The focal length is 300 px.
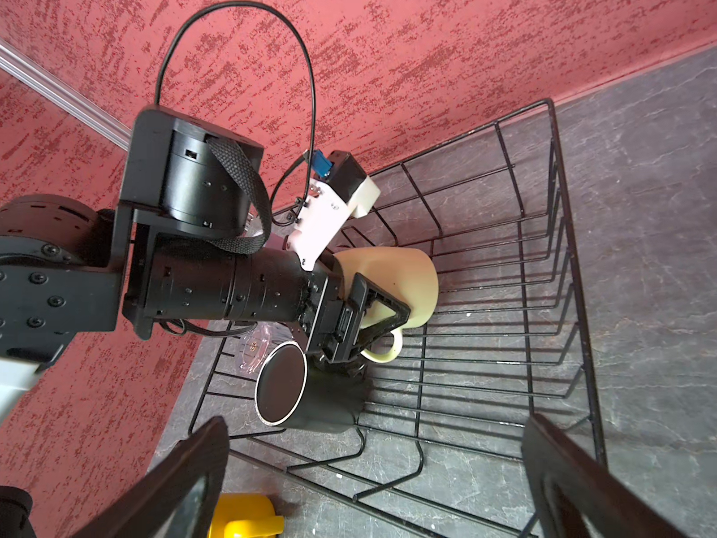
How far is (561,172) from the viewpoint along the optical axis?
0.751 feet

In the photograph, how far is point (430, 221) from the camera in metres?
0.456

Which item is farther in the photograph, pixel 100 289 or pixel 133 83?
pixel 133 83

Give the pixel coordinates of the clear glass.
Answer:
(254, 350)

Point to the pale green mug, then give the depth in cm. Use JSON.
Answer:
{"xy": [404, 279], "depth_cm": 28.6}

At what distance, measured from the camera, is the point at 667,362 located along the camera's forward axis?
0.235 meters

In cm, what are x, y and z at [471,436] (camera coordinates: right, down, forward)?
(11.4, 15.7, 30.1)

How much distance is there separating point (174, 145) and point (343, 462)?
36.3 cm

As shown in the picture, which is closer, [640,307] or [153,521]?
[153,521]

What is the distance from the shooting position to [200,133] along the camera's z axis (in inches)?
6.76

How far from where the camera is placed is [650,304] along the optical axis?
25.5 centimetres

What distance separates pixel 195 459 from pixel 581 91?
536 millimetres

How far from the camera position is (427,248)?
1.435 feet

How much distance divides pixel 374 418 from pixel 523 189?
331 millimetres

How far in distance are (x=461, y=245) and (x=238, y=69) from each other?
0.446 meters

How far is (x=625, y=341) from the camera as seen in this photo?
0.257 m

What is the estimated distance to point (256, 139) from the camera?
24.91 inches

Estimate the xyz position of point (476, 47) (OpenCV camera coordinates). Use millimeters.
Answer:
(157, -274, 388)
